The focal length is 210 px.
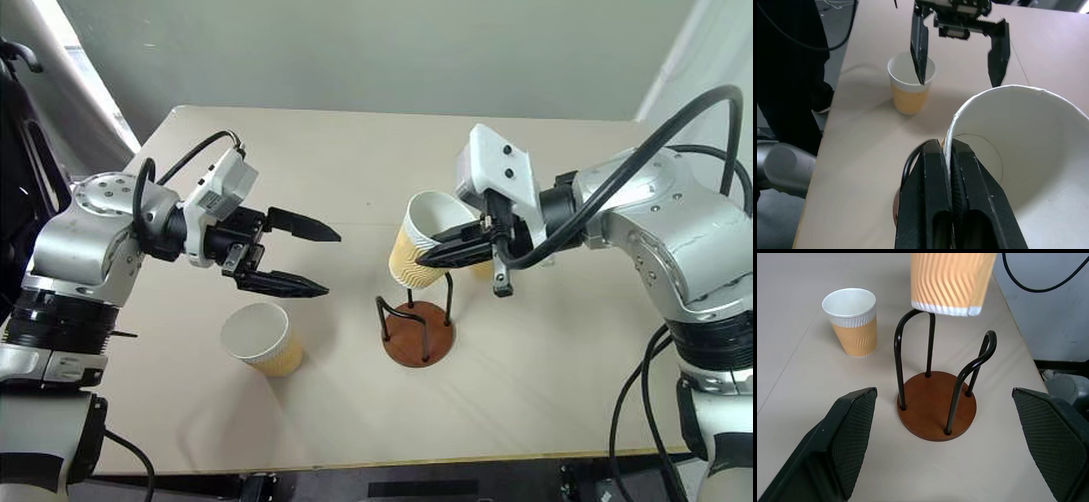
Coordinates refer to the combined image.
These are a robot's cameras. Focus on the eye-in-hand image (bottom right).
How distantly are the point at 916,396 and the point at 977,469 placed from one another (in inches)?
4.59

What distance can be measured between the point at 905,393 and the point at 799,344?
20.8 cm

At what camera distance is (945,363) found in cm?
32.8

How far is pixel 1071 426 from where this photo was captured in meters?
0.07

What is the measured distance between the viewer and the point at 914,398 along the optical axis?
0.28 m

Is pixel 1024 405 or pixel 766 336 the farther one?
pixel 766 336

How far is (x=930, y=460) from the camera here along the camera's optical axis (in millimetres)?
237

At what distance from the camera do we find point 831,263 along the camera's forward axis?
20.30 inches

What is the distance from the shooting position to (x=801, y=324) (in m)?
0.37

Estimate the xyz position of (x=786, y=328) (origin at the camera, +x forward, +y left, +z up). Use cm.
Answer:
(36.5, 24.5, 9.0)

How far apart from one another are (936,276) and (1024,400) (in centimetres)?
9.7

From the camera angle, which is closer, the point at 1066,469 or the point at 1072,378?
the point at 1066,469

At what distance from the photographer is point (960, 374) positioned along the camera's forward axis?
172 millimetres

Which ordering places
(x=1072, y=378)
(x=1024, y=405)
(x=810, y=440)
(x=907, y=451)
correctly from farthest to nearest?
(x=1072, y=378) > (x=907, y=451) > (x=1024, y=405) > (x=810, y=440)

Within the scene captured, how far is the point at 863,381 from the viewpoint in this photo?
0.30 m

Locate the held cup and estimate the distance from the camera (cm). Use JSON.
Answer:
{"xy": [952, 281], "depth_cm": 13.5}

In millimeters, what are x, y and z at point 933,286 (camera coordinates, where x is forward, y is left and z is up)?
(142, -7, 64)

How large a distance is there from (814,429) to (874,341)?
0.27 m
